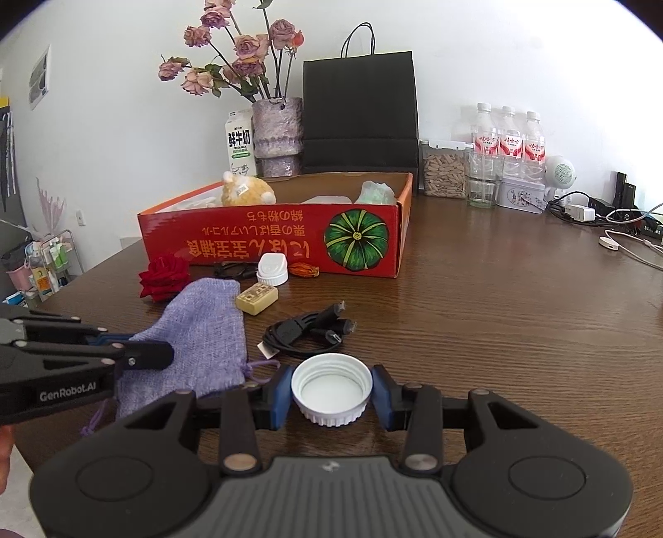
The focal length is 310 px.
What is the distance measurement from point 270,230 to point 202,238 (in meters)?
0.090

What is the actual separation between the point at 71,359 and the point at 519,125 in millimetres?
828

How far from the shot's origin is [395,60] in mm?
490

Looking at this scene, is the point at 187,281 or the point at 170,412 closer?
the point at 170,412

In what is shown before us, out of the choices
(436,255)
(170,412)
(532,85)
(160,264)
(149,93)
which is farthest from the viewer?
(149,93)

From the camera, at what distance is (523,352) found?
0.607ft

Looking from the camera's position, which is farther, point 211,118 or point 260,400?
point 211,118

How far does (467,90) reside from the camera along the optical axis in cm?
55.6

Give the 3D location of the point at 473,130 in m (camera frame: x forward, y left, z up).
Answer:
(0.568, -0.321, 0.383)

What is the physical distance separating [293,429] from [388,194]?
13.89 inches

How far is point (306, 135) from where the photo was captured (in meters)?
0.634

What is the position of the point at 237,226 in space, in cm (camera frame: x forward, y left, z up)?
(30.3, 9.8, 7.5)

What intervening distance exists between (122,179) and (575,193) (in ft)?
5.127

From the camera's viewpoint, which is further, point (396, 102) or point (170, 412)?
point (396, 102)

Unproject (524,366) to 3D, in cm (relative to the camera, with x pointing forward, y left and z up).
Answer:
(17.4, -12.8, -4.5)

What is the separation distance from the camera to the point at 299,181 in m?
0.493

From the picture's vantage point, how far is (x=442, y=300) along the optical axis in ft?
0.832

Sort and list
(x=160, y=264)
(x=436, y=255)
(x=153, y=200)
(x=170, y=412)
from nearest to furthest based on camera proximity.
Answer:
(x=170, y=412), (x=160, y=264), (x=436, y=255), (x=153, y=200)

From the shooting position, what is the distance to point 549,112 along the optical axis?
0.502 metres

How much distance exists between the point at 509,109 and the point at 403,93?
26.3cm

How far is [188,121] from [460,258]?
94.4 centimetres

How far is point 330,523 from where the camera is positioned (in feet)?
0.132

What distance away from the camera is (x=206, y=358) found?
7.74 inches
